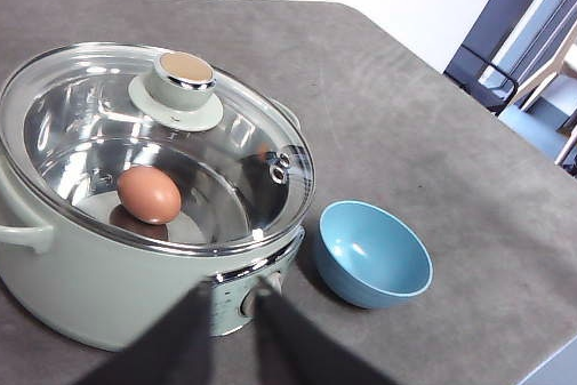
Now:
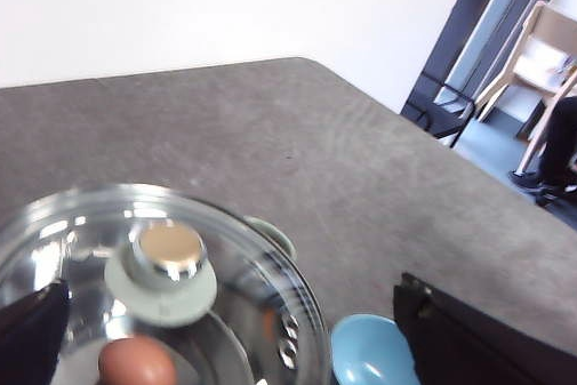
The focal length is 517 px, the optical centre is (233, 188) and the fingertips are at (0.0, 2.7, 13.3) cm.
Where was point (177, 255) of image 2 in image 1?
[191, 77]
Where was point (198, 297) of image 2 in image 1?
[205, 117]
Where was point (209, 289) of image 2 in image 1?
[215, 115]
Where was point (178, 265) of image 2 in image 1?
[191, 81]
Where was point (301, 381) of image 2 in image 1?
[288, 205]
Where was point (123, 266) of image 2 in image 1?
[147, 89]
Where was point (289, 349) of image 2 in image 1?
[278, 170]
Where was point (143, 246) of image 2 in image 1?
[163, 63]
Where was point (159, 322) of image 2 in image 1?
[171, 125]
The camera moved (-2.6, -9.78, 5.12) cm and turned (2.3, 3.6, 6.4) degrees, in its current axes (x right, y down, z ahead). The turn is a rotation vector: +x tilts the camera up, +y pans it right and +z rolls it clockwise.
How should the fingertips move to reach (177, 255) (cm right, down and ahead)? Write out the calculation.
Match in image 1: (191, 77)
Lens distortion: small
Corrected for the turn = (191, 77) rotated by (-2.3, -3.6, -6.4) degrees = (148, 105)
Parallax in y = 105 − 255 = -150 px
Pixels from centre = 105 − 188 = -83 px
Depth = (focal length × move down − pixels from centre × move ahead) / parallax = (517 × (-9.78) − (-83) × 5.12) / (-150) = (-5056.26 − (-424.96)) / (-150) = -4631.3 / (-150) = 30.9 cm
Right of the camera = (x − centre x) × depth / focal length = (177 − 233) × 30.9 / 517 = -3.3 cm
Down from the camera = (y − centre y) × depth / focal length = (255 − 188) × 30.9 / 517 = 4.0 cm
Offset = (right, down, depth) − fingertips = (-3.3, 4.0, 30.9) − (0.0, 2.7, 13.3) = (-3.3, 1.3, 17.6) cm
If I closed now, would that point be between the fingertips? no
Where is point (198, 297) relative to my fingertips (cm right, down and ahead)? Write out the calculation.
Match in image 1: (205, 117)
Lens distortion: small
Corrected for the turn = (205, 117) rotated by (-2.3, -3.6, -6.4) degrees = (166, 143)
Parallax in y = 143 − 297 = -154 px
Pixels from centre = 143 − 188 = -45 px
Depth = (focal length × move down − pixels from centre × move ahead) / parallax = (517 × (-9.78) − (-45) × 5.12) / (-154) = (-5056.26 − (-230.4)) / (-154) = -4825.86 / (-154) = 31.3 cm
Right of the camera = (x − centre x) × depth / focal length = (198 − 233) × 31.3 / 517 = -2.1 cm
Down from the camera = (y − centre y) × depth / focal length = (297 − 188) × 31.3 / 517 = 6.6 cm
Offset = (right, down, depth) − fingertips = (-2.1, 6.6, 31.3) − (0.0, 2.7, 13.3) = (-2.1, 3.9, 18.0) cm
If I closed now, would that point be between the fingertips? no
